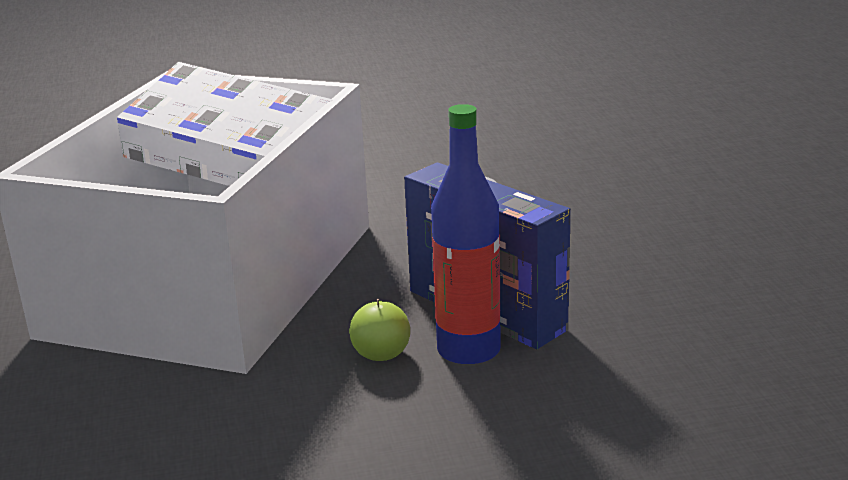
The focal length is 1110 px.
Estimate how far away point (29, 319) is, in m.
1.372
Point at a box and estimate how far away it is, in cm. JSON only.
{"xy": [211, 122], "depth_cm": 142.5}
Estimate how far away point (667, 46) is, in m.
2.355
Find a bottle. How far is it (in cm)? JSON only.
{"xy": [466, 250], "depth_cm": 122.8}
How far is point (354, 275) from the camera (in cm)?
150.1
